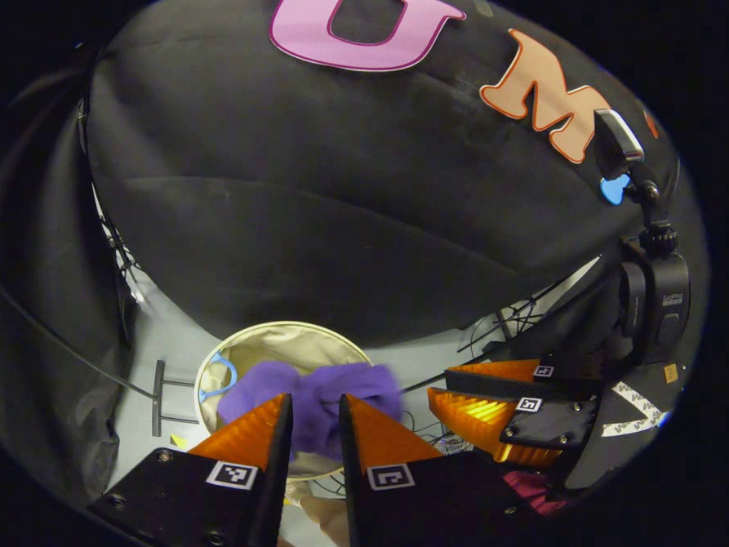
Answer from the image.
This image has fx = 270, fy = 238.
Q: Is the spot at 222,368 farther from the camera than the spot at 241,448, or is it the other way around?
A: The spot at 222,368.
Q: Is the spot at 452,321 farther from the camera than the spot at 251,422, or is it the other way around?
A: The spot at 452,321.
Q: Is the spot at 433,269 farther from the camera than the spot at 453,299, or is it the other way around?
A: The spot at 453,299.
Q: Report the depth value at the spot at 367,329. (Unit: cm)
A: About 79.7 centimetres.
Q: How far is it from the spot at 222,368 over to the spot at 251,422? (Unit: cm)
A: About 38.5 centimetres.
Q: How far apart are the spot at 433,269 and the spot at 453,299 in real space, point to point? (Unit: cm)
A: About 16.2 centimetres.
